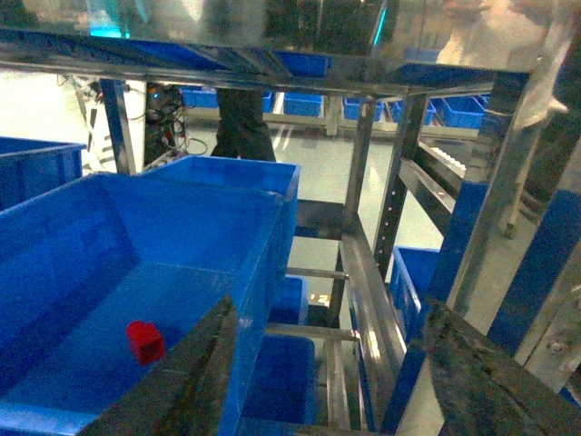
claw tip to the red block near (146, 340) distance (centimetres)	41.4
